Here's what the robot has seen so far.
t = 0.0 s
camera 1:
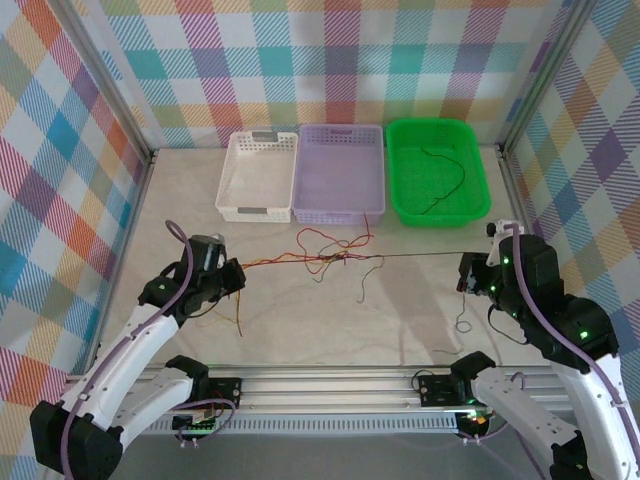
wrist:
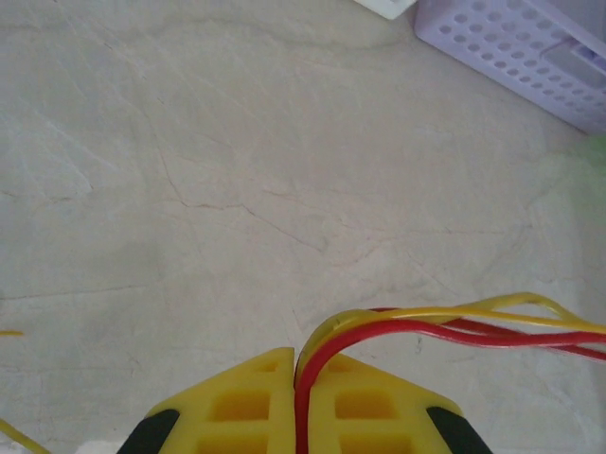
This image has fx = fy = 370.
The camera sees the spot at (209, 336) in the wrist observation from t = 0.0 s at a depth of 213 mm.
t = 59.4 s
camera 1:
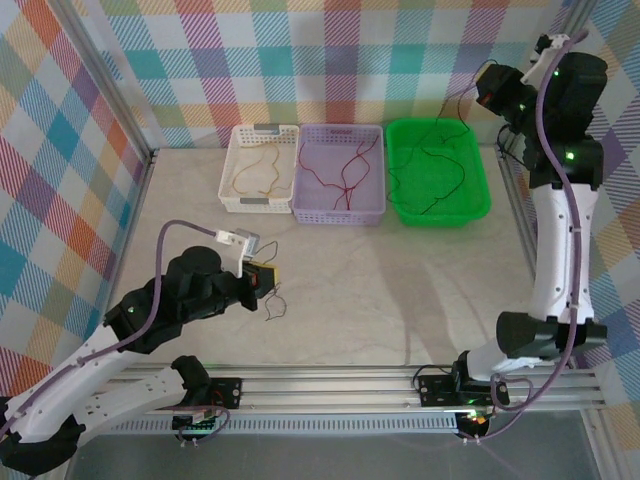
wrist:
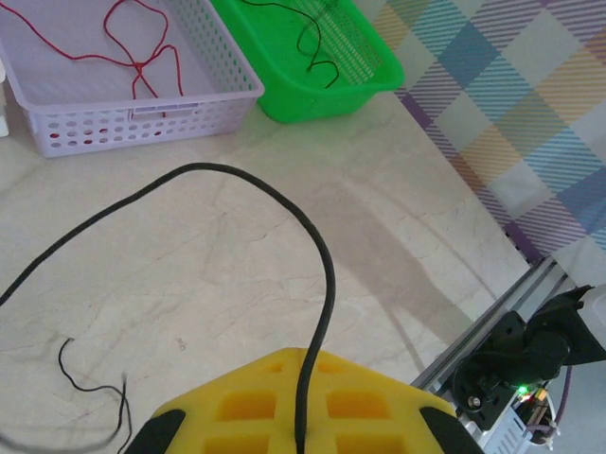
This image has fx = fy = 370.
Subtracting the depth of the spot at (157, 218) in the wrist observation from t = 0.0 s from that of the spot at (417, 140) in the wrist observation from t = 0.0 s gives 78 mm.
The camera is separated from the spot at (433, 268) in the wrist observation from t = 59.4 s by 548 mm.
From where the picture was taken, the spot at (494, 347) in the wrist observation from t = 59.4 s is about 481 mm away.
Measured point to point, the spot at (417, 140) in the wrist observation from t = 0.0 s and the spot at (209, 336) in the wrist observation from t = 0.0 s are 205 mm apart.
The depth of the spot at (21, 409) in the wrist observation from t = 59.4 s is 278 mm.
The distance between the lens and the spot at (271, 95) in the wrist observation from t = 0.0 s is 240 mm.
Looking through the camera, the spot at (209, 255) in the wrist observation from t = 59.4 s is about 407 mm away.
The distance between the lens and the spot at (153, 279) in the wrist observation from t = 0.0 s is 204 mm.
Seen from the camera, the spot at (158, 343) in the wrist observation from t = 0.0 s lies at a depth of 202 mm.
